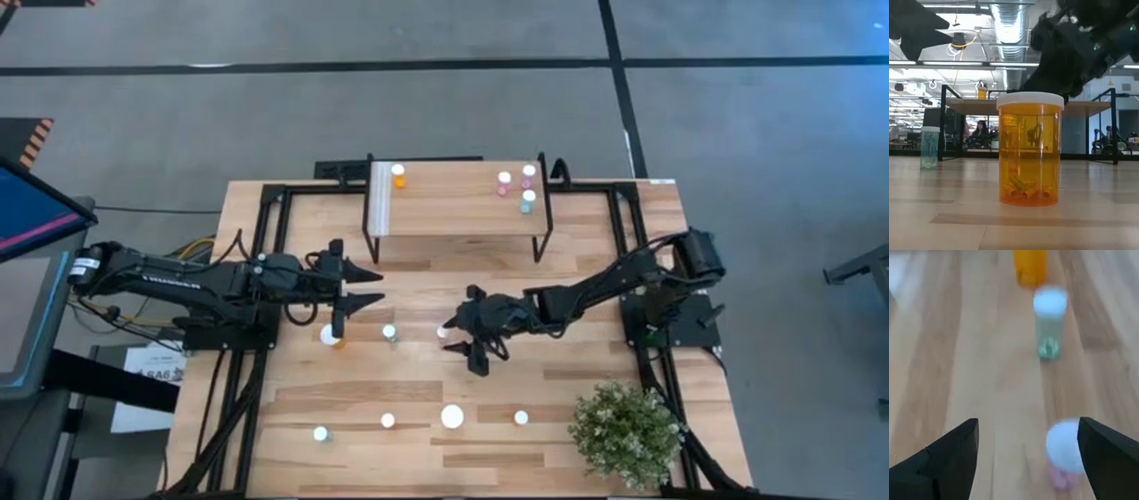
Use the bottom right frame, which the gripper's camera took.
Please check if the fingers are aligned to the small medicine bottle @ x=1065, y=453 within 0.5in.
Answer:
no
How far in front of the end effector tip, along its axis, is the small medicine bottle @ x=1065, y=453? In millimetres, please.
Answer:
10mm forward.
